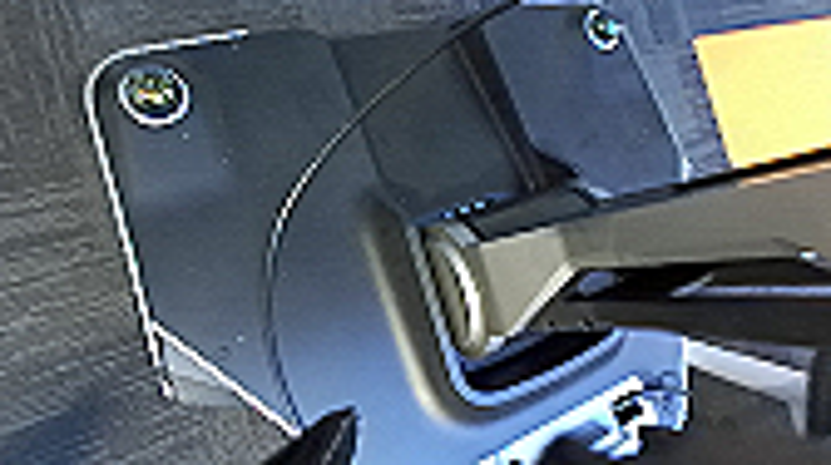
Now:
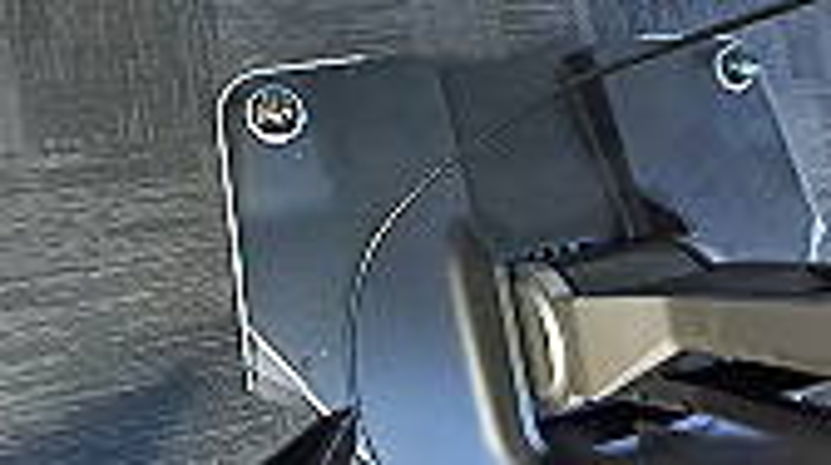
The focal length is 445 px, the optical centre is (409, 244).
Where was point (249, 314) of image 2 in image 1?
[150, 308]
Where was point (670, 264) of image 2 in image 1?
[565, 206]
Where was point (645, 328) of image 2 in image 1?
[544, 257]
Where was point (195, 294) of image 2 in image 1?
[93, 311]
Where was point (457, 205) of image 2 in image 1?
[364, 174]
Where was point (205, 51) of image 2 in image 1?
[68, 41]
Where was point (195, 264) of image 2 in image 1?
[89, 278]
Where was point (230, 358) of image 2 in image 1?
[143, 373]
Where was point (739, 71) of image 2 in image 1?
[606, 31]
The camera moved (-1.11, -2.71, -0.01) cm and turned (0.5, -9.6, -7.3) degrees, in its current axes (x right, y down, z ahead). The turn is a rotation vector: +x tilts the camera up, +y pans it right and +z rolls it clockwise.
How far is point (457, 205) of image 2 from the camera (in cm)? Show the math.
Same point in image 1: (364, 174)
Lens distortion: small
With the camera's turn undone = (364, 174) rotated by (-0.5, 9.6, 7.3) degrees = (448, 178)
Parallax in y = 178 − 205 = -27 px
Pixels from centre = 178 − 244 = -66 px
Depth = (focal length × move down − pixels from centre × move ahead) ÷ parallax = (445 × (-2.71) − (-66) × (-0.01)) ÷ (-27) = (-1205.95 − 0.66) ÷ (-27) = -1206.61 ÷ (-27) = 44.7 cm
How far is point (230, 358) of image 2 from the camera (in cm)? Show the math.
Same point in image 1: (143, 373)
Lens distortion: small
With the camera's turn undone = (143, 373) rotated by (-0.5, 9.6, 7.3) degrees = (222, 339)
Parallax in y = 339 − 358 = -19 px
Pixels from centre = 339 − 244 = 95 px
Depth = (focal length × move down − pixels from centre × move ahead) ÷ parallax = (445 × (-2.71) − 95 × (-0.01)) ÷ (-19) = (-1205.95 − (-0.95)) ÷ (-19) = -1205 ÷ (-19) = 63.4 cm
